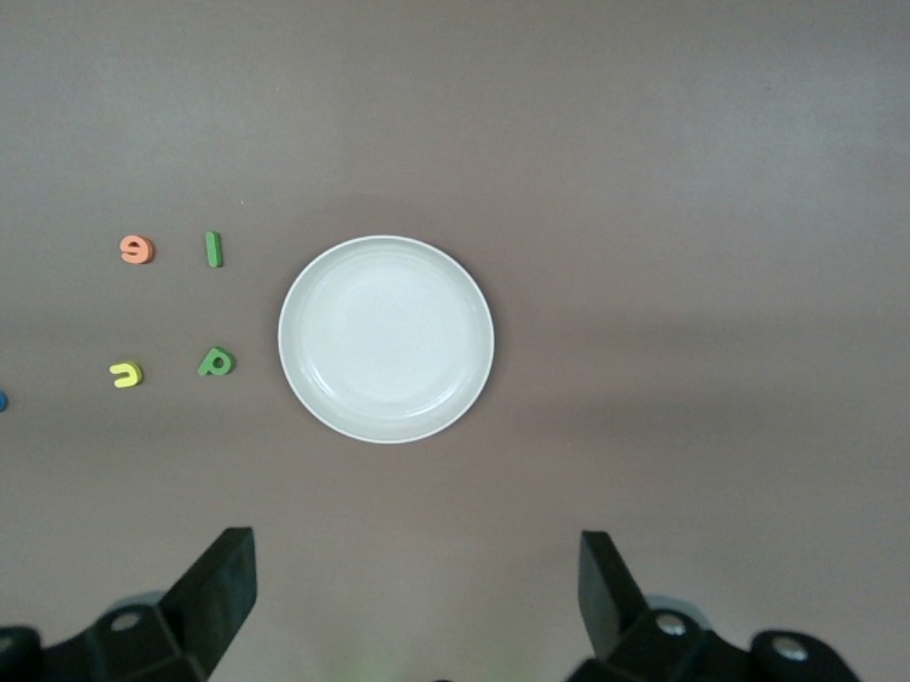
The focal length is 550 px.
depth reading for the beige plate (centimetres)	52.8
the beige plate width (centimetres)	19.9
